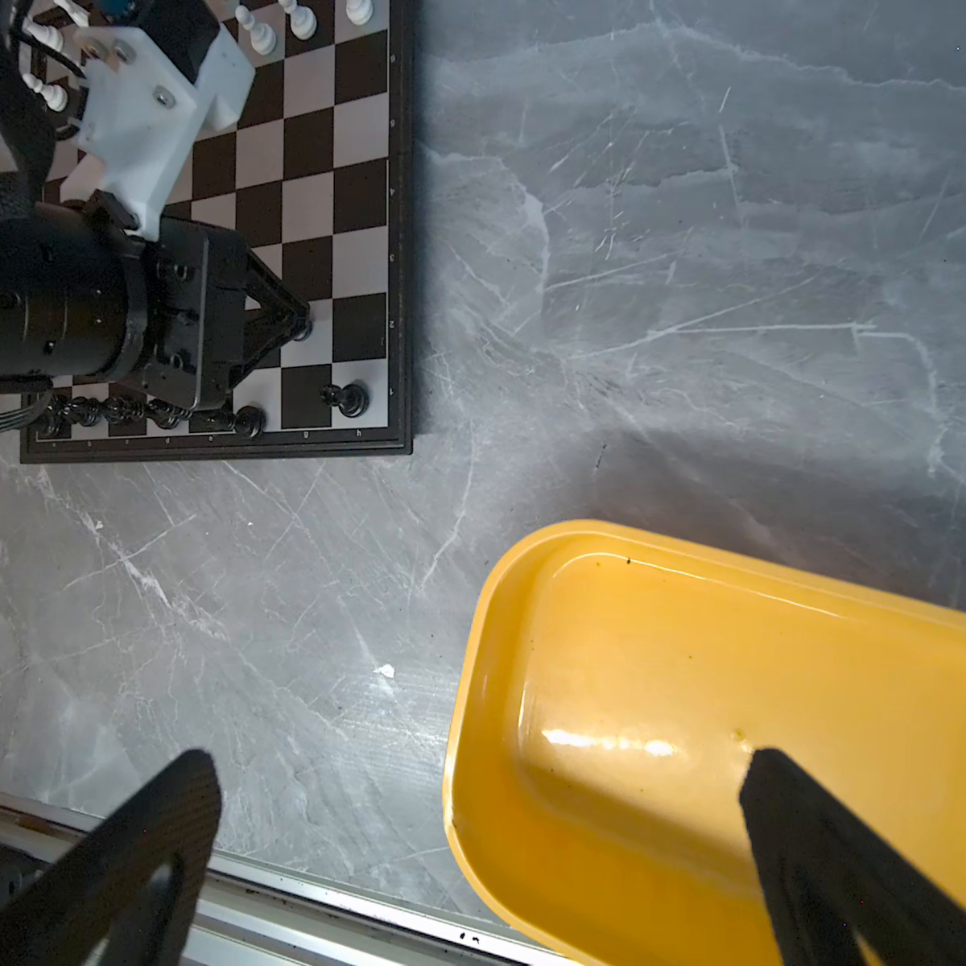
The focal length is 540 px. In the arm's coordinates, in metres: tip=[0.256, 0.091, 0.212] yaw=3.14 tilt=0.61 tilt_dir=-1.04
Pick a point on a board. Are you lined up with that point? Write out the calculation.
Board: at (300, 179)
Where the gripper would land, going straight down: (600, 591)
Error right in the image ≈ -0.171 m
Error up in the image ≈ 0.226 m
Image right, in the arm's axes = (cos(yaw), sin(yaw)) = (cos(3.14), sin(3.14)) = (-1.000, 0.002)
Image up, in the arm's axes = (-sin(yaw), cos(yaw)) = (-0.002, -1.000)
Move = error right × image right + error up × image up = -0.171 × (-1.000, 0.002) + 0.226 × (-0.002, -1.000) = (0.171, -0.226) m
New position = tip + move = (0.256, 0.091) + (0.171, -0.226) = (0.427, -0.135) m
Distance to move = √(0.171² + (-0.226)²) = 0.283 m
Lined up (within 0.02 m)? 0.283 ≥ 0.02, so no
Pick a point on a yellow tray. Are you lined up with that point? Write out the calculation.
Yellow tray: at (660, 655)
Where the gripper would land, going straight down: (600, 591)
Error right in the image ≈ 0.029 m
Error up in the image ≈ -0.028 m
Image right, in the arm's axes = (cos(yaw), sin(yaw)) = (cos(3.14), sin(3.14)) = (-1.000, 0.002)
Image up, in the arm's axes = (-sin(yaw), cos(yaw)) = (-0.002, -1.000)
Move = error right × image right + error up × image up = 0.029 × (-1.000, 0.002) + (-0.028) × (-0.002, -1.000) = (-0.029, 0.028) m
New position = tip + move = (0.256, 0.091) + (-0.029, 0.028) = (0.227, 0.119) m
Distance to move = √((-0.029)² + 0.028²) = 0.040 m
Lined up (within 0.02 m)? 0.040 ≥ 0.02, so no
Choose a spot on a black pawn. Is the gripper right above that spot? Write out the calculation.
Black pawn: at (348, 397)
Where the gripper would land, going straight down: (600, 591)
Error right in the image ≈ -0.133 m
Error up in the image ≈ 0.098 m
Image right, in the arm's axes = (cos(yaw), sin(yaw)) = (cos(3.14), sin(3.14)) = (-1.000, 0.002)
Image up, in the arm's axes = (-sin(yaw), cos(yaw)) = (-0.002, -1.000)
Move = error right × image right + error up × image up = -0.133 × (-1.000, 0.002) + 0.098 × (-0.002, -1.000) = (0.133, -0.098) m
New position = tip + move = (0.256, 0.091) + (0.133, -0.098) = (0.389, -0.007) m
Distance to move = √(0.133² + (-0.098)²) = 0.165 m
Lined up (within 0.02 m)? 0.165 ≥ 0.02, so no
